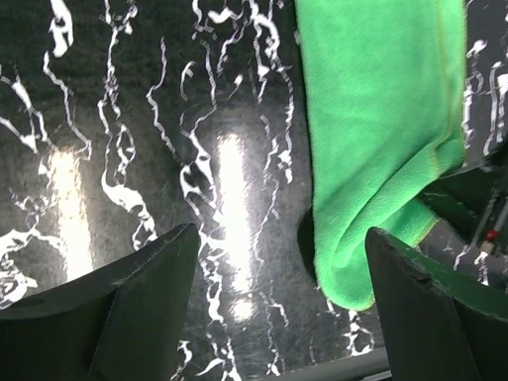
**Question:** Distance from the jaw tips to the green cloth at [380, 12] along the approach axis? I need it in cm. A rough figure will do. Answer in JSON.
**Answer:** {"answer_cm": 24}

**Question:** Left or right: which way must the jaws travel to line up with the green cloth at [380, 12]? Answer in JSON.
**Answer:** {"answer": "right"}

